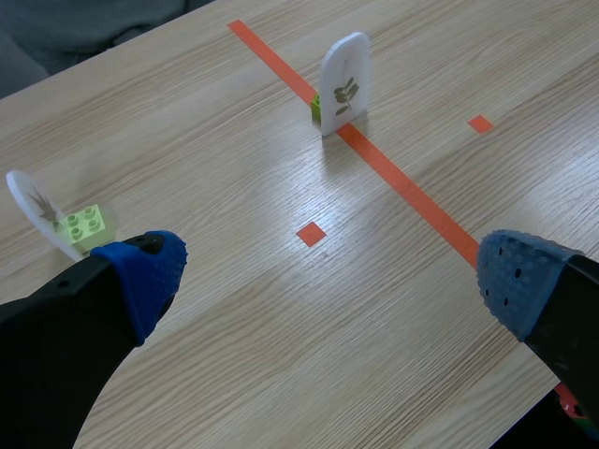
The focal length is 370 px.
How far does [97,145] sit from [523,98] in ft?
1.523

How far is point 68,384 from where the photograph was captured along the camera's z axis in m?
0.072

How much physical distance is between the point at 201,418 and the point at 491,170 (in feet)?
1.096

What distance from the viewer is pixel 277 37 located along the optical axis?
1.504 ft

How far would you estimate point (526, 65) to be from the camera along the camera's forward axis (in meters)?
0.404

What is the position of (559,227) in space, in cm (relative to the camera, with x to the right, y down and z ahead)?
(22.5, -0.3, 31.9)

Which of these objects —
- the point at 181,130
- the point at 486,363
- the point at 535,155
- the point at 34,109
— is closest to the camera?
the point at 486,363

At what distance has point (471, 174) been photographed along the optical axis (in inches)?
13.78

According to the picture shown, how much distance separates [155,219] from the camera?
358mm

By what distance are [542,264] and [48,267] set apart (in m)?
0.396

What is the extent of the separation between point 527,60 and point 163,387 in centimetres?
49.4

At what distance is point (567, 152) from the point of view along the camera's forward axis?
351mm

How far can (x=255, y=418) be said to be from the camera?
27.4 centimetres

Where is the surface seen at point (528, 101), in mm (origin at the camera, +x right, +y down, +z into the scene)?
(237, -136, 382)

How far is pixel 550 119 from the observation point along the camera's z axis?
1.212 ft

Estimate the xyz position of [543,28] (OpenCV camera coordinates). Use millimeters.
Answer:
(282, -238, 426)

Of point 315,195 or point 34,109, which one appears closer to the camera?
point 315,195

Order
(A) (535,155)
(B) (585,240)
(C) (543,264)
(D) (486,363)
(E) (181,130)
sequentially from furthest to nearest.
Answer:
(E) (181,130) → (A) (535,155) → (B) (585,240) → (D) (486,363) → (C) (543,264)

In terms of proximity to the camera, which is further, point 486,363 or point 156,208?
point 156,208

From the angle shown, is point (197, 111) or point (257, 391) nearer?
point (257, 391)

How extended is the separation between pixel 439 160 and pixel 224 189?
21.4 cm

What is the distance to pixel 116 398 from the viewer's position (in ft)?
0.946

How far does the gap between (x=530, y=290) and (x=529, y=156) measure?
0.325m
